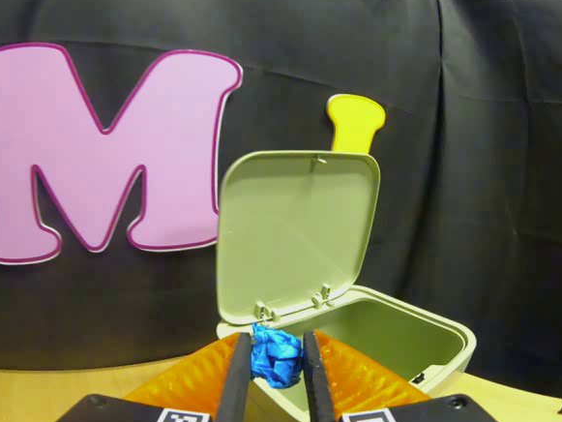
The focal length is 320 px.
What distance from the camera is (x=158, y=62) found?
32.7 cm

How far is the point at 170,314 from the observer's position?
0.432m

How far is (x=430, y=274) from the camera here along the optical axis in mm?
801

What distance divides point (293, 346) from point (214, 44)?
415 millimetres

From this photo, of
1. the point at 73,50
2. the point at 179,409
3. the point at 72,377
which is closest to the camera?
the point at 179,409

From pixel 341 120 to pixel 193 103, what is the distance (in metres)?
0.281

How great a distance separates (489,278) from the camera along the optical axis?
719mm

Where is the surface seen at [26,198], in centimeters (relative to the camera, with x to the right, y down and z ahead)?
(-29.5, -1.2, 27.0)

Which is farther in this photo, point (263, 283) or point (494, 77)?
point (494, 77)

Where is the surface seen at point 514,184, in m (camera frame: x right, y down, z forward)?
(0.652, -0.075, 0.684)

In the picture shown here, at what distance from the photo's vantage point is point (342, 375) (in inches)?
3.76

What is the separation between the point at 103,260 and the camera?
0.353 metres

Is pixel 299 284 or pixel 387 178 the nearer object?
pixel 299 284

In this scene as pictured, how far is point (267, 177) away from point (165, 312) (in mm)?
309

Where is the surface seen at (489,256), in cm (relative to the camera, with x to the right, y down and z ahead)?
(58.8, 15.4, 72.1)

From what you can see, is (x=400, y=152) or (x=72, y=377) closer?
(x=72, y=377)

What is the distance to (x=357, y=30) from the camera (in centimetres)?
50.0

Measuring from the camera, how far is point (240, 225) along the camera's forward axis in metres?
0.266

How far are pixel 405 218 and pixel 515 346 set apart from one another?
21.16 inches

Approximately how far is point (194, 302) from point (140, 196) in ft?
0.672

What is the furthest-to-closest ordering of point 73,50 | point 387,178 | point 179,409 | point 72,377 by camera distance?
point 387,178
point 72,377
point 73,50
point 179,409

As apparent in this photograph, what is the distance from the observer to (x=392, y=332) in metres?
0.311

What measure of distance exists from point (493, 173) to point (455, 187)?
12.9cm
